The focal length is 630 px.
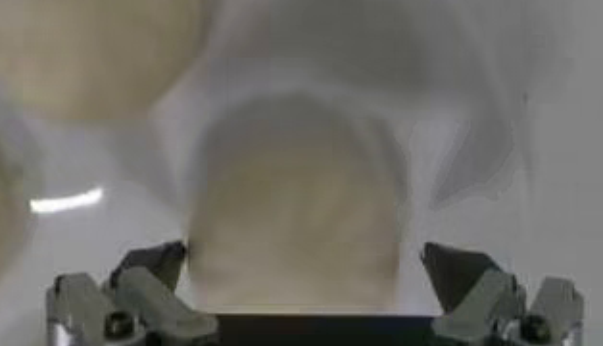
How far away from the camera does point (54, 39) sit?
0.21m

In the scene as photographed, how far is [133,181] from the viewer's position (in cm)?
23.8

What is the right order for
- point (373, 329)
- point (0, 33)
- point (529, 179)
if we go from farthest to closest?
point (529, 179)
point (0, 33)
point (373, 329)

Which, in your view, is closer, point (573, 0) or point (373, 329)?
point (373, 329)

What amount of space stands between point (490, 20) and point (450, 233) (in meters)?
0.09

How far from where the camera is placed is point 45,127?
22.7 cm

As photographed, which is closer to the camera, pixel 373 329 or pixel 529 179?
pixel 373 329

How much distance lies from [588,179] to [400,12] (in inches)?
4.15

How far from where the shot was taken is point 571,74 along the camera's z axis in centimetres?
25.4

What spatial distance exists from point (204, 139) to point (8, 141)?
7.2cm

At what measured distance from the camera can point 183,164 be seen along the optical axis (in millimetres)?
238

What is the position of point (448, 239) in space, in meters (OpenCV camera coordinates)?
(0.058, 0.026, 0.257)

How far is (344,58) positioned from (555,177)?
100 millimetres

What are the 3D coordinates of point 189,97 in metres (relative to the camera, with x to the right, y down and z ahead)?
(-0.042, -0.029, 0.234)

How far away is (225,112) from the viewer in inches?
9.31

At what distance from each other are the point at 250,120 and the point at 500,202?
0.347 feet

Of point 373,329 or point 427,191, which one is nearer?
point 373,329

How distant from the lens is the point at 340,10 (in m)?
0.23

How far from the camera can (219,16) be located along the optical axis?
228mm

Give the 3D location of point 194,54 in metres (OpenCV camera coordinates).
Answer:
(-0.039, -0.044, 0.227)

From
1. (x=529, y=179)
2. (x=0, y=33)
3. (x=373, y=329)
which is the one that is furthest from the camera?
(x=529, y=179)

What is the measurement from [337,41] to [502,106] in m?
0.07

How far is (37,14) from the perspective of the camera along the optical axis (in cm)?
20.7
